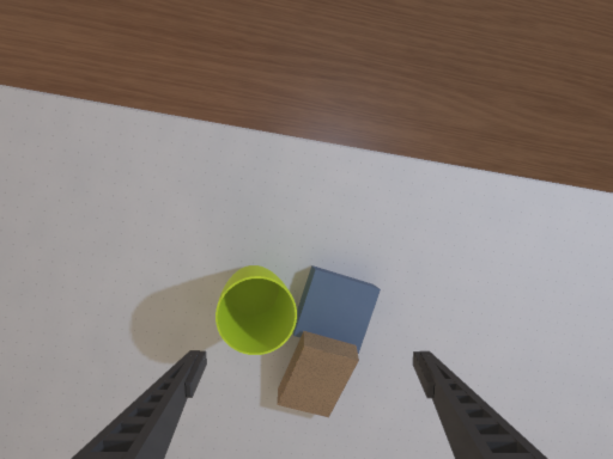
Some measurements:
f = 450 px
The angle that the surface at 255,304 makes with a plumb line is 90 deg.
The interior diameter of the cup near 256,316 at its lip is 6 cm.
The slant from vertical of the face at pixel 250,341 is 3 deg.
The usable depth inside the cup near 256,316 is 8 cm.
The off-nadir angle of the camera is 10 deg.
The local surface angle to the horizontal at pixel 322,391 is 20 deg.
